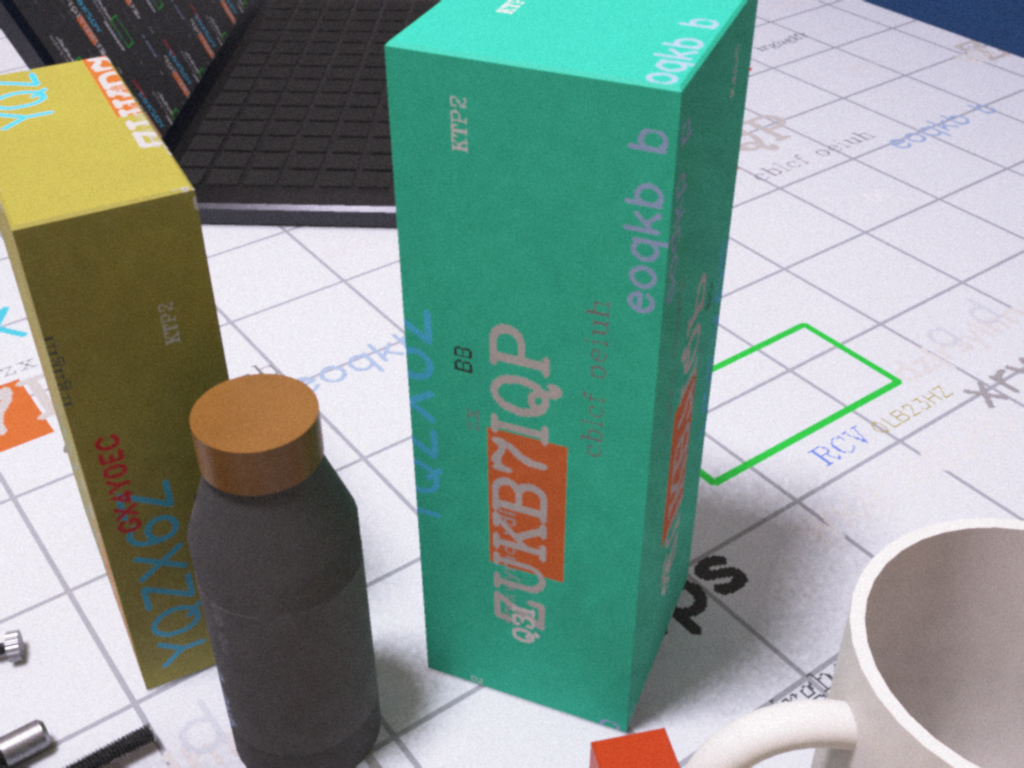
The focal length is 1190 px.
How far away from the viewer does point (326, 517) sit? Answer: About 28.9 cm.
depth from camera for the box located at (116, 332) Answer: It's roughly 29.0 cm from the lens.
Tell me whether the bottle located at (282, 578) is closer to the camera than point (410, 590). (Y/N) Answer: Y
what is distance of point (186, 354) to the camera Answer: About 30.3 cm.
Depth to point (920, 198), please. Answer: Somewhere near 60.6 cm.
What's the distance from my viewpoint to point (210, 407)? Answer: It's 28.1 cm away.
